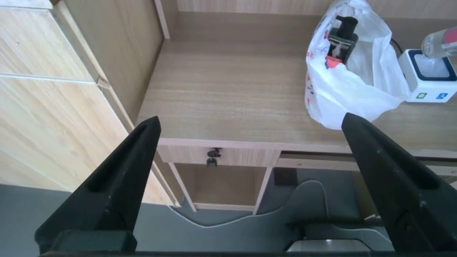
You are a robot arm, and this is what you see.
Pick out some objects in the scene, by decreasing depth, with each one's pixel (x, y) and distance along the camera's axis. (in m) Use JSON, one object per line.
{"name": "white plastic bag", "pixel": [373, 83], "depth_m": 0.532}
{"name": "black pump bottle", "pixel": [343, 40], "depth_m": 0.524}
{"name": "white electronic device", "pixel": [429, 81], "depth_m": 0.512}
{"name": "clear plastic bottle", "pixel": [442, 43], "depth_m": 0.501}
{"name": "wooden cabinet", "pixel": [75, 75], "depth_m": 0.417}

